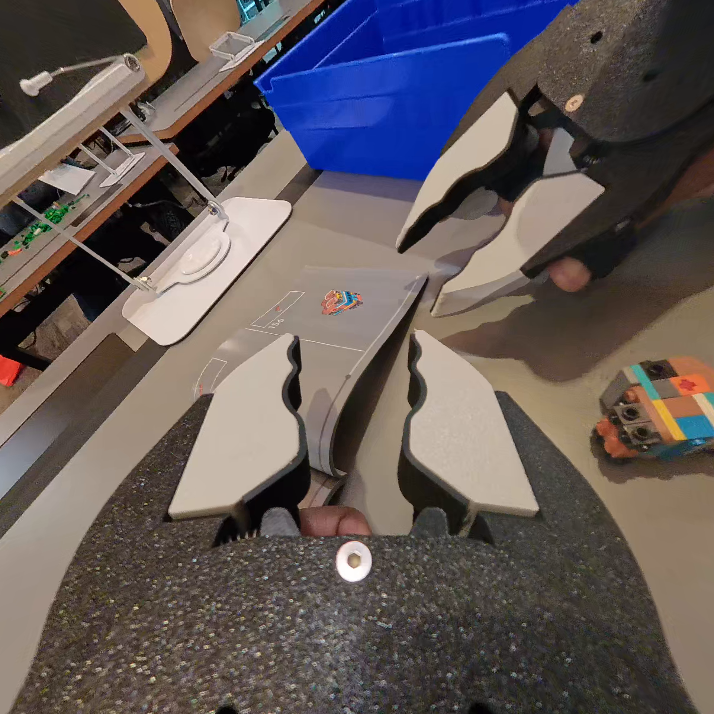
Query: How far does the camera sit from the spot at [250, 167], in inches? Round it. Format: JSON
Result: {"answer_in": 19}
Query: am i right that the spot at [211, 43] is further from camera than the spot at [612, 174]
Format: JSON
Result: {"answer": true}
Query: Verify: the spot at [167, 515] has smaller depth from the camera than the spot at [279, 78]. Format: JSON
Result: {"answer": true}
Query: Compare the depth of the spot at [563, 184] and the spot at [67, 283]. Which is farther? Format: JSON
Result: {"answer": "spot at [67, 283]"}
